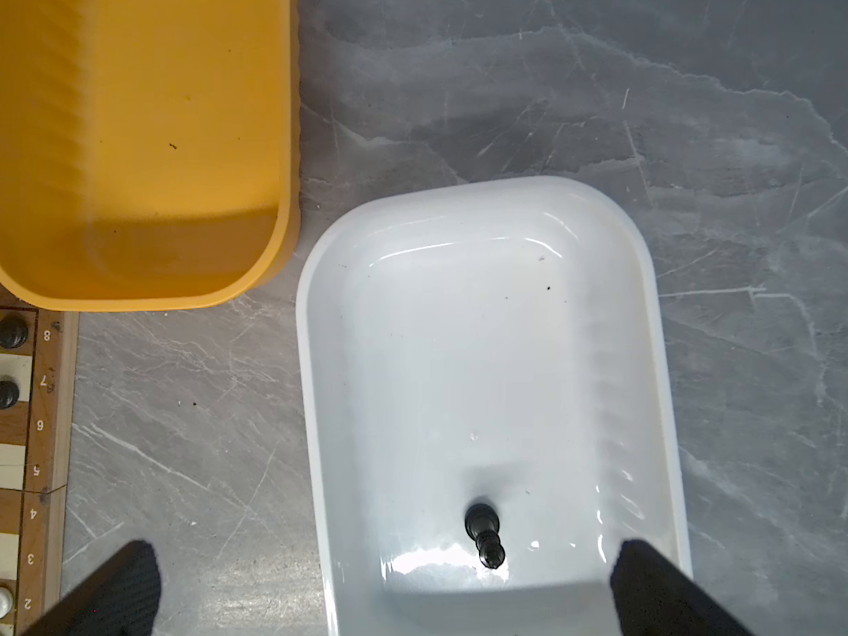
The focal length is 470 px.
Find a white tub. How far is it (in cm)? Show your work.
Position in the image: (659, 399)
Endpoints: (311, 482), (677, 442)
Span in the image = sqrt((677 - 311)**2 + (482 - 442)**2) = 368 px
Real span ~ 16.4 cm
Distance = focal length * real span / span in the image = 470 * 16.4 / 368 = 20.9 cm
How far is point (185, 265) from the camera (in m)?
0.291
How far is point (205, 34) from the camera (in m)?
0.295
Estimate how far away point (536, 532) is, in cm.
27.2
